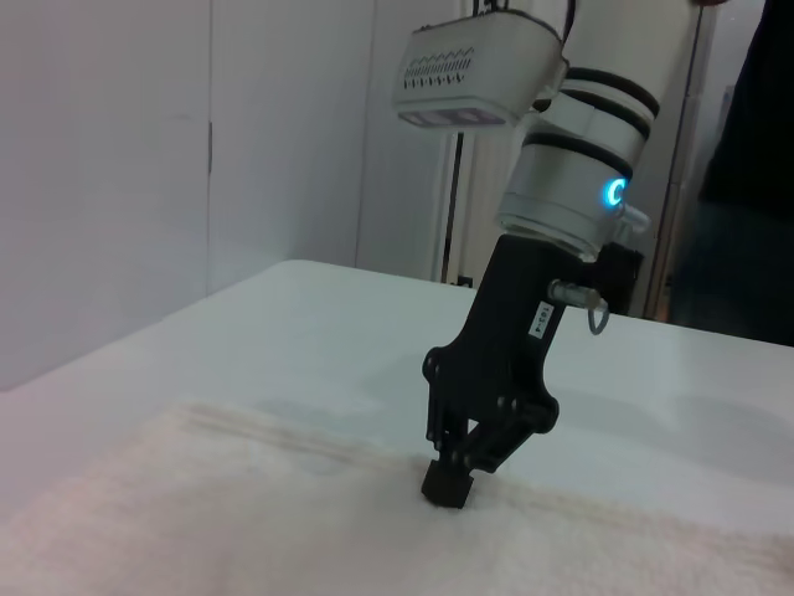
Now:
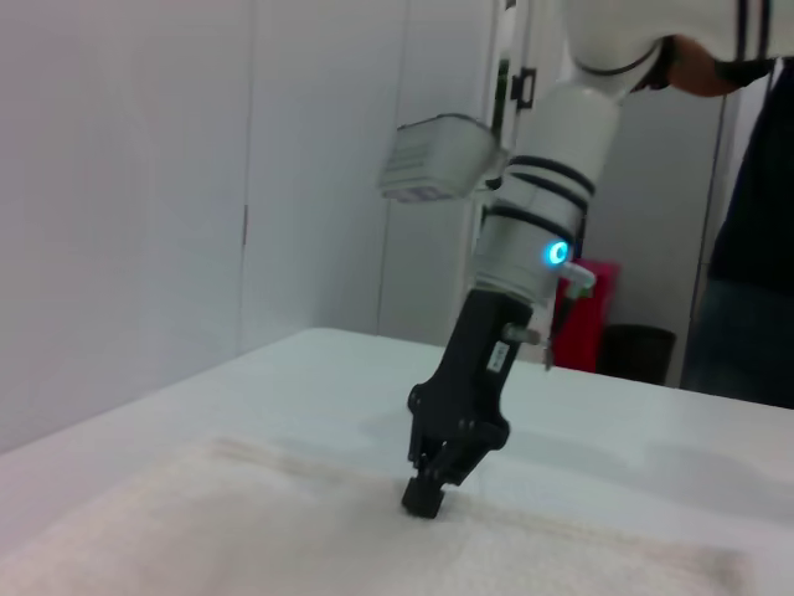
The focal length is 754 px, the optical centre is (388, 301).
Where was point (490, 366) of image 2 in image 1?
[532, 332]
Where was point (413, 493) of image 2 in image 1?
[439, 481]
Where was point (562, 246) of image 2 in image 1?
[621, 183]
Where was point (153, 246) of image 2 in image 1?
[105, 177]
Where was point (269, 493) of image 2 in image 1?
[263, 479]
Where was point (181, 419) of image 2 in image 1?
[149, 381]
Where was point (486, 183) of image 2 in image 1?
[535, 103]
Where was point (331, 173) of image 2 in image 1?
[307, 87]
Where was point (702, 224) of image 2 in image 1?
[672, 142]
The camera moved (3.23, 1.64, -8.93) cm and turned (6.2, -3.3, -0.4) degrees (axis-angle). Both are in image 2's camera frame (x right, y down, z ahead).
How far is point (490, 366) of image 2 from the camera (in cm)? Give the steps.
Match in image 1: (532, 332)
Lens distortion: small
Corrected for the turn = (532, 332) rotated by (-6.2, 3.3, 0.4) degrees = (579, 417)
Shift in x = 579 − 490 = 89 px
Pixels from centre = 579 − 388 = 191 px
Depth = (focal length × move right − pixels from centre × move ahead) ÷ shift = (754 × 3.23 − 191 × (-8.93)) ÷ 89 = (2435.42 − (-1705.63)) ÷ 89 = 4141.05 ÷ 89 = 46.5 cm
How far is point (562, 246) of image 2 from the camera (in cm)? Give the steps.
Match in image 1: (621, 183)
Lens distortion: small
Corrected for the turn = (621, 183) rotated by (-6.2, 3.3, 0.4) degrees = (667, 266)
Shift in x = 667 − 562 = 105 px
Pixels from centre = 667 − 388 = 279 px
Depth = (focal length × move right − pixels from centre × move ahead) ÷ shift = (754 × 3.23 − 279 × (-8.93)) ÷ 105 = (2435.42 − (-2491.47)) ÷ 105 = 4926.89 ÷ 105 = 46.9 cm
